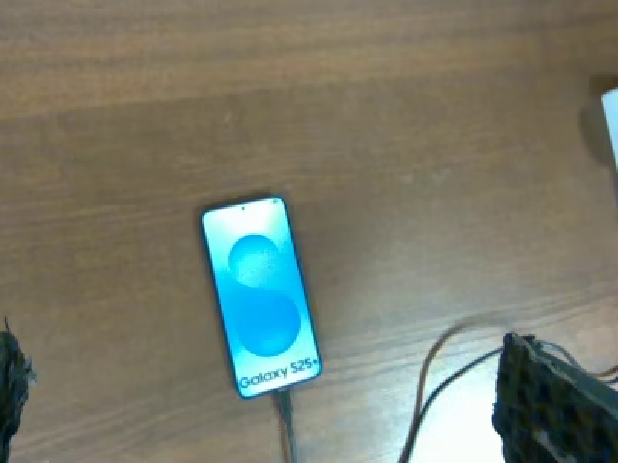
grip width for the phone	7.2 centimetres
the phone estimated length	15.6 centimetres
